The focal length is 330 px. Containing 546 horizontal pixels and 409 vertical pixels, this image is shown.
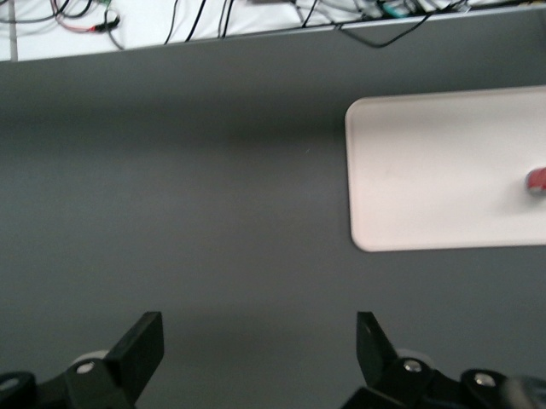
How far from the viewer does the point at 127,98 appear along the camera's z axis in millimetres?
611

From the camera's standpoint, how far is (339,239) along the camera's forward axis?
57.3 cm

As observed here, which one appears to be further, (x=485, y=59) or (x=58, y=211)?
(x=58, y=211)

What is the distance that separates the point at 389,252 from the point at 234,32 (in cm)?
48.7

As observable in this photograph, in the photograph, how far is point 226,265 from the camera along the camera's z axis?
586mm

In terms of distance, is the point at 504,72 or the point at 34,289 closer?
the point at 504,72

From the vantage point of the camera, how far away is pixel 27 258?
61.5 centimetres

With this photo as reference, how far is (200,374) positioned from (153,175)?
0.370 meters

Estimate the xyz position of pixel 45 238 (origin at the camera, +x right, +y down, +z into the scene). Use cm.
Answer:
(-43.6, 6.3, 61.4)

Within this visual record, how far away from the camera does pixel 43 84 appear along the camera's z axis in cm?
62.5

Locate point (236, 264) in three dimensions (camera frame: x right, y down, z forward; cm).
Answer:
(-7.1, 10.6, 58.5)

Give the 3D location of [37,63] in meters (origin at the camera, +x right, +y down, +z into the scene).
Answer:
(-0.461, -0.273, 0.626)

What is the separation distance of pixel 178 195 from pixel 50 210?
25.0cm

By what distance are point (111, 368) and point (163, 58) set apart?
2.039ft

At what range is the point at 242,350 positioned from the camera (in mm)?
578

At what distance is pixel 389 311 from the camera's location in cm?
56.1

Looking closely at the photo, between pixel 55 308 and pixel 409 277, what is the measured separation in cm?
64.7

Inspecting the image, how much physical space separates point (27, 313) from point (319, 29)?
753 mm

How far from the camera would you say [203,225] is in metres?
0.592

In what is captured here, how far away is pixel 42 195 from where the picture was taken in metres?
0.617
